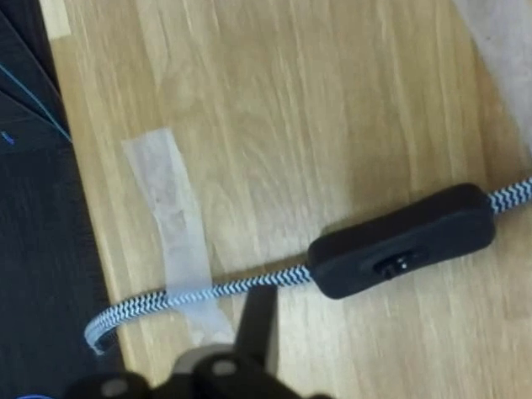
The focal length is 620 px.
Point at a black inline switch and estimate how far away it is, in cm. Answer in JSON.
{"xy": [433, 231], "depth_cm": 17.9}
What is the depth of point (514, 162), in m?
0.191
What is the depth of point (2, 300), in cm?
109.6
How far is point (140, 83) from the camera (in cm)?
20.6
